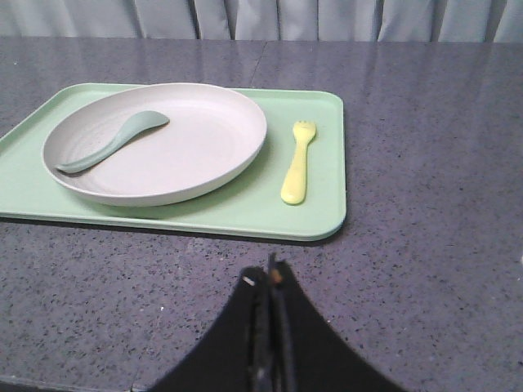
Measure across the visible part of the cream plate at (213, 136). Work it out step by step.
Real span ≈ 21.4 cm
Edge pixels: (43, 159), (266, 131)
Apparent span = √((266 − 43)² + (159 − 131)²) = 225 px
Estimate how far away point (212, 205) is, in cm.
36.0
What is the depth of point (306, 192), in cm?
37.0
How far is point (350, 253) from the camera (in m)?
0.313
